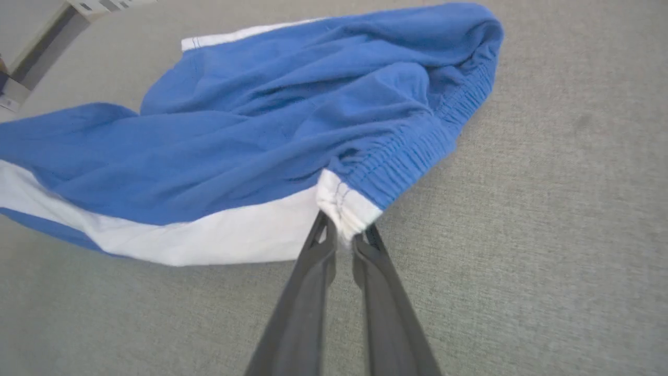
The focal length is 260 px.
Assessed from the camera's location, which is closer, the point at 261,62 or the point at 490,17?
the point at 490,17

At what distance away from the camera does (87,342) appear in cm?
18.4

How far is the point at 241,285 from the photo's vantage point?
16.8 centimetres

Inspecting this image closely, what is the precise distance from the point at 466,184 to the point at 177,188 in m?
0.182

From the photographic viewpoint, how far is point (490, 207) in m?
0.150

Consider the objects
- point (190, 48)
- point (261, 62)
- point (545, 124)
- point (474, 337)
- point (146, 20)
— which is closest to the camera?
point (474, 337)

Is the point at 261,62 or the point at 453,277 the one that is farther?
the point at 261,62

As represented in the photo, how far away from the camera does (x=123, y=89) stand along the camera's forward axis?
0.271 meters

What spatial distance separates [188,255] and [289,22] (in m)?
0.236

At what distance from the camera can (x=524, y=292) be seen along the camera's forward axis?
13.3 centimetres

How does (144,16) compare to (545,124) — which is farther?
(144,16)

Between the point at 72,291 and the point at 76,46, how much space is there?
1.233ft

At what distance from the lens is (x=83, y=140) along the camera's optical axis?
18.6 centimetres

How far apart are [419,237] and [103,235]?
0.631 feet

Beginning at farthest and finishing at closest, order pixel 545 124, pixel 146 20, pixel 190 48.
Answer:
pixel 146 20 > pixel 190 48 > pixel 545 124

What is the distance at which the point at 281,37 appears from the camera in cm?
23.1

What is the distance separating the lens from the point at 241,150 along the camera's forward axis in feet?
0.550

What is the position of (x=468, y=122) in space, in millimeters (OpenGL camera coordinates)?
(89, 43, -172)

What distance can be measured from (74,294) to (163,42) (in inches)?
10.75

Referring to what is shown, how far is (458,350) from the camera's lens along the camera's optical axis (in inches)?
5.18

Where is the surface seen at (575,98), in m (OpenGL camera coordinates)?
(0.157, 0.058, -0.164)

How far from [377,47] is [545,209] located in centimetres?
14.0

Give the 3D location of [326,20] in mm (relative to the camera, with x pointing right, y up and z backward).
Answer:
(-6, 140, -215)
